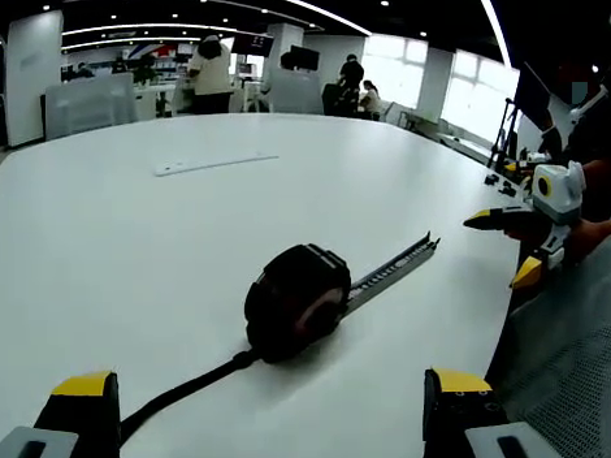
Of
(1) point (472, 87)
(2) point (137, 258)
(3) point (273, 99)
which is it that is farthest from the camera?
(1) point (472, 87)

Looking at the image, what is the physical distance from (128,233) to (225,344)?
0.205m

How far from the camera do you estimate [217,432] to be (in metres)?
0.144

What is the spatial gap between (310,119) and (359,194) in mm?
827

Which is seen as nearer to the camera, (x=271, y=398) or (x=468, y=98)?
(x=271, y=398)

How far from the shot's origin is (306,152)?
2.314 ft

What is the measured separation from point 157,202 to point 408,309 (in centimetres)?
37.2

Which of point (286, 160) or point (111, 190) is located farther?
point (286, 160)

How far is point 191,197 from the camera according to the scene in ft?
1.334

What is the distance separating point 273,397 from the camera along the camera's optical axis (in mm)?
177

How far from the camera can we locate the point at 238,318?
0.235 meters

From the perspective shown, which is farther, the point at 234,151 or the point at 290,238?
the point at 234,151

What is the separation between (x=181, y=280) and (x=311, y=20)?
699.7 centimetres

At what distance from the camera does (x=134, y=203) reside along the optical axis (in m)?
0.361

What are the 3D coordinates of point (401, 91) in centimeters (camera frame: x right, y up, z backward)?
(211.8, 297.8, -526.0)

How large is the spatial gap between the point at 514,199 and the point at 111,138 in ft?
4.717

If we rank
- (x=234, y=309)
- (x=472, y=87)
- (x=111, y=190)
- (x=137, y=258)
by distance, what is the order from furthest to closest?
(x=472, y=87), (x=111, y=190), (x=137, y=258), (x=234, y=309)

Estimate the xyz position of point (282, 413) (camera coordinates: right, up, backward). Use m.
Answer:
(-0.014, -0.132, -0.167)

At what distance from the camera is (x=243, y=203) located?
415 mm

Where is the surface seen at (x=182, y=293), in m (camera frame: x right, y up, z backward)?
(-0.118, -0.062, -0.244)

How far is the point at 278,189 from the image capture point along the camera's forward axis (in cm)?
48.0

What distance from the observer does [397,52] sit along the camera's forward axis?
5026 mm

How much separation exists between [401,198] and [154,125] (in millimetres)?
790
